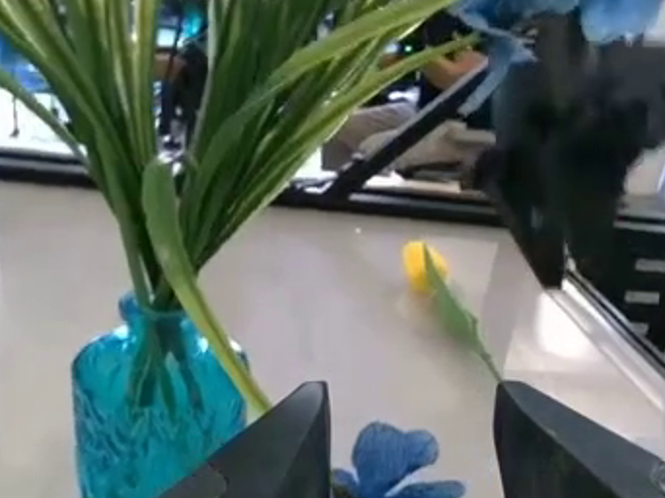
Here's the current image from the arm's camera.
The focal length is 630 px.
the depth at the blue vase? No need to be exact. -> 22 centimetres
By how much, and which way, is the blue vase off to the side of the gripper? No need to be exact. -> left by 8 centimetres
